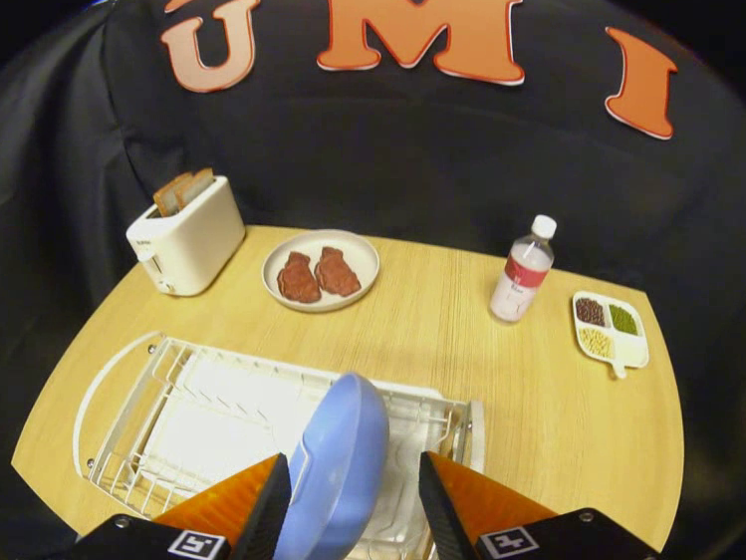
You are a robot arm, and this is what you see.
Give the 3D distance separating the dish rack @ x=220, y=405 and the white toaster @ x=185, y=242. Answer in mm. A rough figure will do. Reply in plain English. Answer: Roughly 289 mm in a straight line.
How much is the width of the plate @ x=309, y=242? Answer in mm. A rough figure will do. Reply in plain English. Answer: Somewhere near 196 mm.
